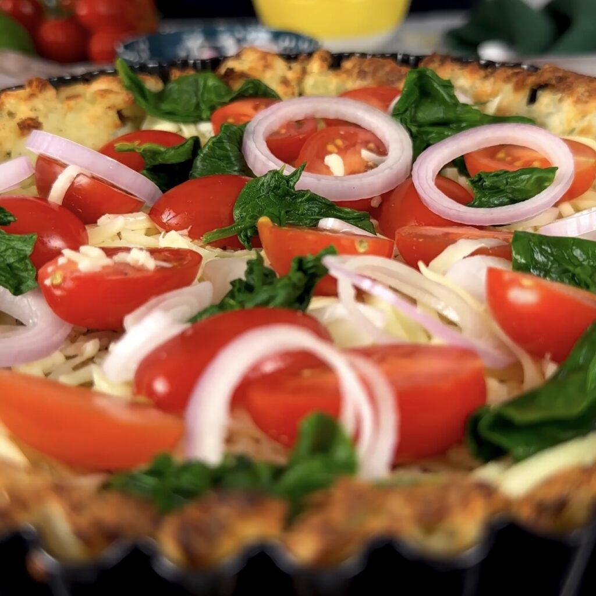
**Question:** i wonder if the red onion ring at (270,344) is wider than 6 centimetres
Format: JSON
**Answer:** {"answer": false}

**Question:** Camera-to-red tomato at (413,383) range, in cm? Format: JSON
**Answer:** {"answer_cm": 14.4}

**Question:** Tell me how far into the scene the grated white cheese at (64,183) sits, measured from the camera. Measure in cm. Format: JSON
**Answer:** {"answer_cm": 20.8}

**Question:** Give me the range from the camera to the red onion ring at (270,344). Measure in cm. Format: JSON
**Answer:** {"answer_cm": 14.1}

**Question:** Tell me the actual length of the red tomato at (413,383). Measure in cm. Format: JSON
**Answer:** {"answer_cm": 3.4}

